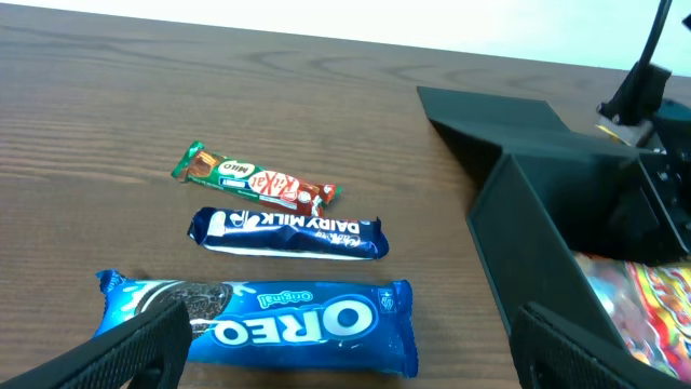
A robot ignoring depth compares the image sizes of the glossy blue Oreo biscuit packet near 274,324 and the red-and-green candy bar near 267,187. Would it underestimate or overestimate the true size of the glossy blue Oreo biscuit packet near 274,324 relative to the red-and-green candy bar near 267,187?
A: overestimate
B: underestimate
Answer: A: overestimate
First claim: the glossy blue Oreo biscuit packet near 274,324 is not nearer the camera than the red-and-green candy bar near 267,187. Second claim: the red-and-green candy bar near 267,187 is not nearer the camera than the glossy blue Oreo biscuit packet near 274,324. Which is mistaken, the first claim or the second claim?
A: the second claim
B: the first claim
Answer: B: the first claim
